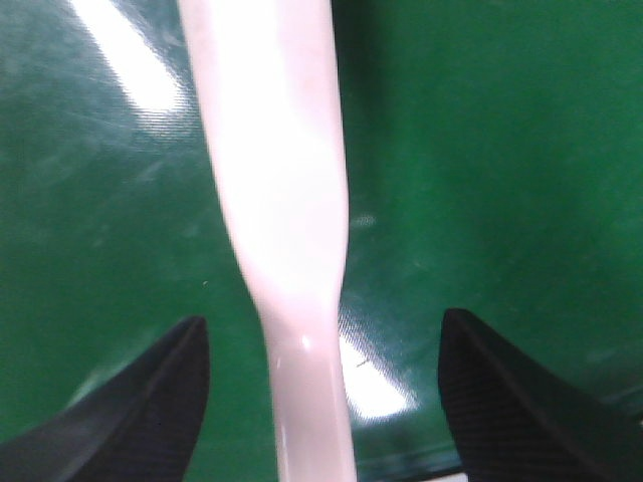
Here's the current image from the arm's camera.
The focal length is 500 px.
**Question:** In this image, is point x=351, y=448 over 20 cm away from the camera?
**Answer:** Nope

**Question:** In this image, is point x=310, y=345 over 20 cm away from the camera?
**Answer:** Nope

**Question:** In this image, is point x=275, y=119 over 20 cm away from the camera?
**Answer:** Nope

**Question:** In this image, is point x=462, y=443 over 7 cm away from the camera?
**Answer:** Yep

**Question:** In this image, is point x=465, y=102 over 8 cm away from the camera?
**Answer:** Yep

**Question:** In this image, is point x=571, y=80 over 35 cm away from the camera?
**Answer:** Nope

